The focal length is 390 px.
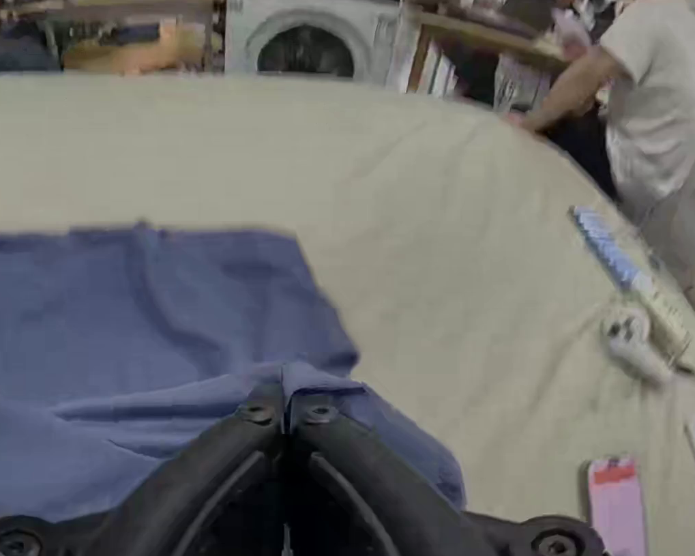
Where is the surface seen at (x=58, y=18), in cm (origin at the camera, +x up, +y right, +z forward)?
(103.7, -115.1, 101.6)

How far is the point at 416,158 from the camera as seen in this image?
64.6cm

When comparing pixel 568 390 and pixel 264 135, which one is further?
pixel 264 135

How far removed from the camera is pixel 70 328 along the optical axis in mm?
302

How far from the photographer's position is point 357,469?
0.075 m

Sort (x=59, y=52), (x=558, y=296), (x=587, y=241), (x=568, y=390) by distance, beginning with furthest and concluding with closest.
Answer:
1. (x=59, y=52)
2. (x=587, y=241)
3. (x=558, y=296)
4. (x=568, y=390)

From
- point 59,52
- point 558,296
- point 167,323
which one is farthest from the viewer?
point 59,52

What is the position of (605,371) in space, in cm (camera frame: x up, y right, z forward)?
(-12.1, 31.4, 40.5)

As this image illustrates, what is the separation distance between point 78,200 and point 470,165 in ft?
2.115

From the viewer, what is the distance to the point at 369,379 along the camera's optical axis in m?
0.353

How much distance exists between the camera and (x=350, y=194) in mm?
538

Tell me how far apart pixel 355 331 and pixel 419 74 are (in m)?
1.225

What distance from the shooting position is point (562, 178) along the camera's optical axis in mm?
743

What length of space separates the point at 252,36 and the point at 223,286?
110.0 centimetres

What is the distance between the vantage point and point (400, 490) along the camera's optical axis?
6.9 cm

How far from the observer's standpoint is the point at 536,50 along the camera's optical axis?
3.732ft

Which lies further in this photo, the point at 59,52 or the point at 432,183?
the point at 59,52

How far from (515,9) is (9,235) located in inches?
74.51

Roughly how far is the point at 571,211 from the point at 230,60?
1147 mm

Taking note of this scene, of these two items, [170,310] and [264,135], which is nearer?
[170,310]

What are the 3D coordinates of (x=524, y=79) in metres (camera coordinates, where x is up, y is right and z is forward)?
(1.257, 1.231, 2.211)

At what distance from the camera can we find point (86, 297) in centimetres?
32.7

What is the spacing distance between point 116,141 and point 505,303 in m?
0.636
